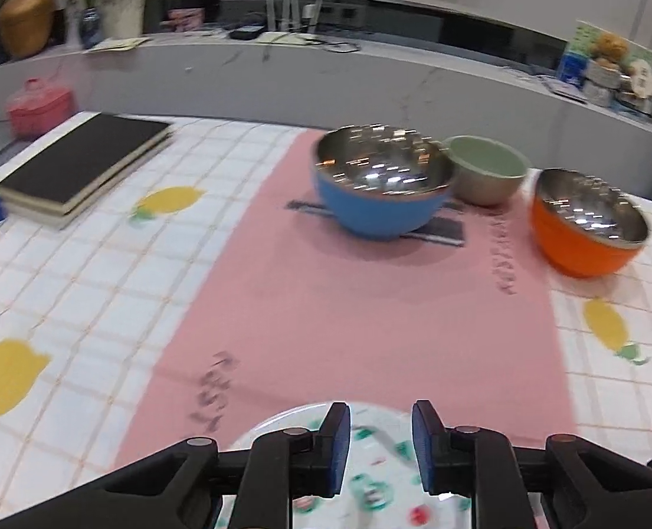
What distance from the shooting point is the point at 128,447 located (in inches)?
9.11

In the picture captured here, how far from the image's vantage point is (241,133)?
56.4 cm

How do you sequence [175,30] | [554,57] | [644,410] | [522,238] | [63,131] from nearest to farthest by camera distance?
[644,410]
[522,238]
[63,131]
[554,57]
[175,30]

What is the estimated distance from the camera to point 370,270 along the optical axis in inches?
14.33

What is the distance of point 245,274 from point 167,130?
0.934 ft

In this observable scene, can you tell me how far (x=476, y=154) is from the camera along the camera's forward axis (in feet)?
1.567

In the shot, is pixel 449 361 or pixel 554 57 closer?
pixel 449 361

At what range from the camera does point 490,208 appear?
17.89 inches

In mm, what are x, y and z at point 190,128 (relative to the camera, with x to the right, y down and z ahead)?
(-190, -190, 575)

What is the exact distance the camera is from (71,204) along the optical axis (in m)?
0.395

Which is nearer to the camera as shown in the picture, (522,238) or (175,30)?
(522,238)

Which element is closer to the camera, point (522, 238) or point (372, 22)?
point (522, 238)

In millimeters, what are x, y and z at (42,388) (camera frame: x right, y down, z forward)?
(-203, 80, 255)

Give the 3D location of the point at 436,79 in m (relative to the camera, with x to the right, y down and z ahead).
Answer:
(0.354, -0.633, 1.363)

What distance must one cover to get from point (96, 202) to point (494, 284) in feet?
1.340

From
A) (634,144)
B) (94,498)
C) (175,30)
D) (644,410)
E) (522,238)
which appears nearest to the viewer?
(94,498)

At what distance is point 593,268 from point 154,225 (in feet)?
1.339

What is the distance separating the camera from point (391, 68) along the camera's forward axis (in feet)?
4.506

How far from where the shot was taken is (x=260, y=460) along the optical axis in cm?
8.4

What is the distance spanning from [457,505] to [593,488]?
6.18 inches

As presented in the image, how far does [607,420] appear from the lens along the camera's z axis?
0.256m

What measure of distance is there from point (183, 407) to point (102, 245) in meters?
0.199

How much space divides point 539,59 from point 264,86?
3.494ft
